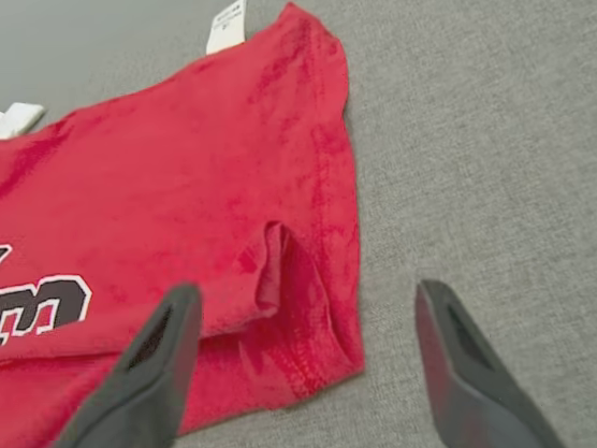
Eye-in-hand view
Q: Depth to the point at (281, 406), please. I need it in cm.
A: 18.0 cm
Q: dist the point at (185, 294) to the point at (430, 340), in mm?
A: 47 mm
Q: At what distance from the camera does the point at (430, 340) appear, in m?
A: 0.097 m
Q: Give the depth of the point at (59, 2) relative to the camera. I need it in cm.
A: 67.4 cm
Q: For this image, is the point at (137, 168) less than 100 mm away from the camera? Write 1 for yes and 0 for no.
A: 0
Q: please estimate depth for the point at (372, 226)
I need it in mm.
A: 202 mm
